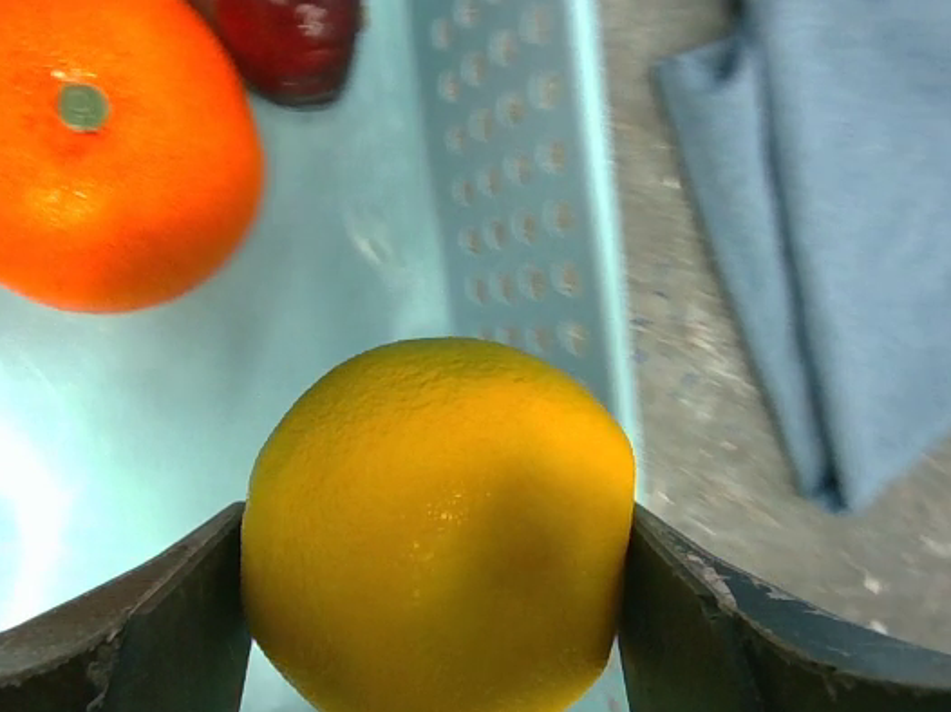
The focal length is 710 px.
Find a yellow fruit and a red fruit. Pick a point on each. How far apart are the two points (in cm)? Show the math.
Yellow fruit: pixel (436, 526), depth ≈ 10.2 cm
Red fruit: pixel (286, 38), depth ≈ 16.5 cm
Offset across the image ≈ 11.2 cm
Depth offset = 16.5 - 10.2 = 6.3 cm
Straight-line distance = √(offset across the image² + depth offset²) = √(11.2² + 6.3²) = 12.9 cm
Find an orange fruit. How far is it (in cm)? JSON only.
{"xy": [75, 129], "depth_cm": 13.8}
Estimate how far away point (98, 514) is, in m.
0.201
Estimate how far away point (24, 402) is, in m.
0.190
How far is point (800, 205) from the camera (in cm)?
26.7
